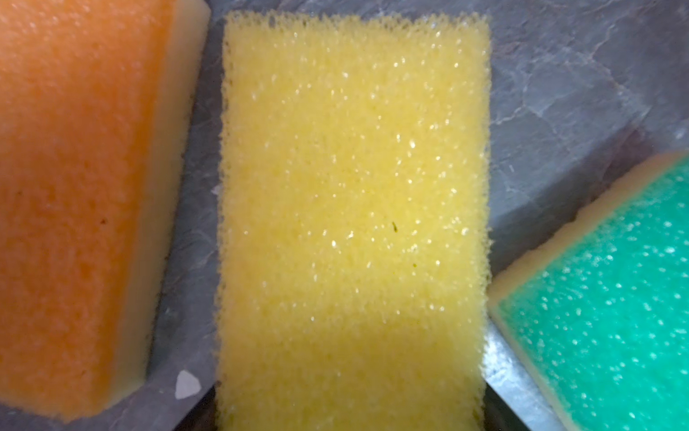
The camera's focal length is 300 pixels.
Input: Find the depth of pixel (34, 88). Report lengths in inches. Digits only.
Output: 3.1
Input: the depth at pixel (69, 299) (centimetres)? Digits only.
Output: 8.0
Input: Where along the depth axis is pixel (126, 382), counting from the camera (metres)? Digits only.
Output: 0.090
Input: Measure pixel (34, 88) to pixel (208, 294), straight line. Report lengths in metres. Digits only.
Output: 0.069
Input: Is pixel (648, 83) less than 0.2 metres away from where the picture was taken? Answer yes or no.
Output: yes
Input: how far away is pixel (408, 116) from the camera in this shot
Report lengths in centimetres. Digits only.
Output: 7.6
